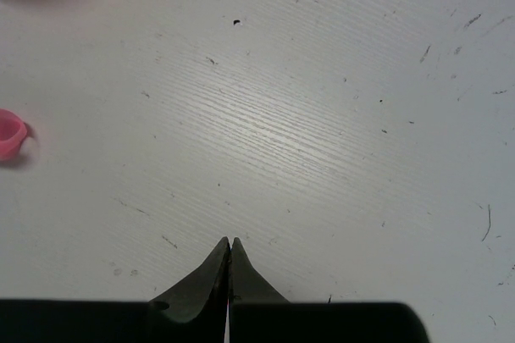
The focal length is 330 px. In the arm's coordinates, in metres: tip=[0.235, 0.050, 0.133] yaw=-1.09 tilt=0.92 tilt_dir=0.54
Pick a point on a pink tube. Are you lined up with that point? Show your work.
Pink tube: pixel (0, 131)
Going straight down, the gripper lands at: (248, 232)
Gap right in the image ≈ -0.198 m
Gap up in the image ≈ 0.079 m
Image right, in the arm's axes = (cos(yaw), sin(yaw)) = (cos(-1.09), sin(-1.09)) = (0.462, -0.887)
Image up, in the arm's axes = (-sin(yaw), cos(yaw)) = (0.887, 0.462)
Move = gap right × image right + gap up × image up = -0.198 × (0.462, -0.887) + 0.079 × (0.887, 0.462) = (-0.021, 0.212) m
Target = tip + move = (0.235, 0.050) + (-0.021, 0.212) = (0.214, 0.262) m
Distance to move = √((-0.021)² + 0.212²) = 0.213 m
Lined up (within 0.02 m)? 0.213 ≥ 0.02, so no
